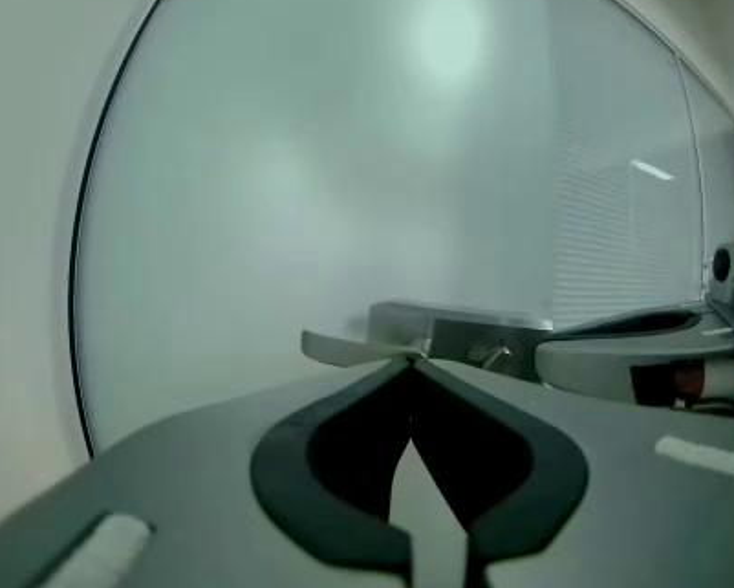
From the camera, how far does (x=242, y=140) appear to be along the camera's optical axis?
424 mm

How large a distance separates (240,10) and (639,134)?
119.5 centimetres

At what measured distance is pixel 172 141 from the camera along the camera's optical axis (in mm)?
409

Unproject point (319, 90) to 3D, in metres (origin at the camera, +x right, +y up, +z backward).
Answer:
(-0.100, 0.368, -0.424)

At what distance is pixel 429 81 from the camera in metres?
0.451

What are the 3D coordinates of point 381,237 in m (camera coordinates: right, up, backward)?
(0.025, 0.102, -0.490)

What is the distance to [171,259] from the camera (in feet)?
1.463

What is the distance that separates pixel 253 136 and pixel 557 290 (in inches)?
28.67

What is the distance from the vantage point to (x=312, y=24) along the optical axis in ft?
1.292

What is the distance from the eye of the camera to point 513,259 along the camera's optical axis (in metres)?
0.541

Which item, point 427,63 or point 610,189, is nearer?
point 427,63

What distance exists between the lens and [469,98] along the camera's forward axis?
18.54 inches

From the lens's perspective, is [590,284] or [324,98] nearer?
[324,98]

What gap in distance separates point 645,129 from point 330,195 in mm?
1067

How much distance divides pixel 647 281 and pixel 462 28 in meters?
0.929

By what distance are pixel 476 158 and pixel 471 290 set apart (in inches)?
10.90

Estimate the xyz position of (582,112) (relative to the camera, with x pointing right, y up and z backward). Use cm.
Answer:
(59.0, 47.8, -50.8)

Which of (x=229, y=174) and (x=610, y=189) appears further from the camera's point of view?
(x=610, y=189)

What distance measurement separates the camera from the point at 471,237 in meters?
0.516

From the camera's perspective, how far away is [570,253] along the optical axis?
1.844 feet

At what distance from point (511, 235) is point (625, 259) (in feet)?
1.424
